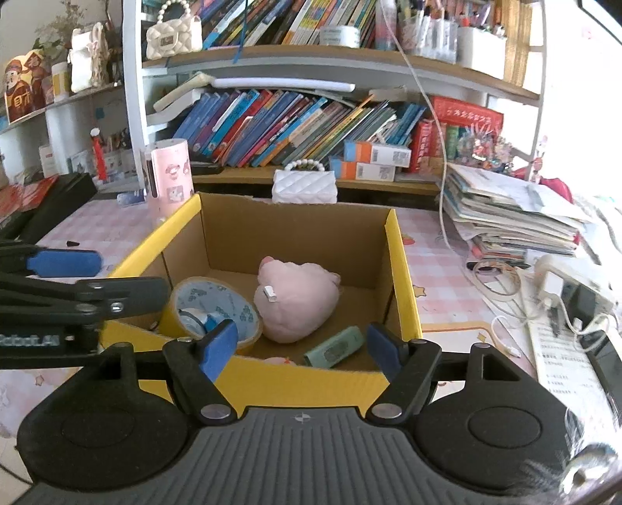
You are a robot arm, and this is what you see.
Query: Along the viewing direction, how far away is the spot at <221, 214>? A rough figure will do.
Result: 0.35 m
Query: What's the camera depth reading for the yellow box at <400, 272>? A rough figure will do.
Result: 0.23 m
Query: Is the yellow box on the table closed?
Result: No, the yellow box is open at the top.
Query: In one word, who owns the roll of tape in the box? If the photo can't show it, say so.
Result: Unknown
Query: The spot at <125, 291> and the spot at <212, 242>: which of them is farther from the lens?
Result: the spot at <212, 242>
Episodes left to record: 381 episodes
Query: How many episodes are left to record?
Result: There are 381 episodes left to record.
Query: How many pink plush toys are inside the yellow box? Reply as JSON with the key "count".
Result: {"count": 1}
